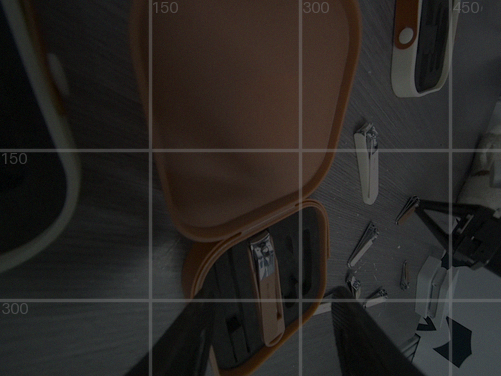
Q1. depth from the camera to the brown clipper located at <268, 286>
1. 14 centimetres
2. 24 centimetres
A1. 1. 14 centimetres

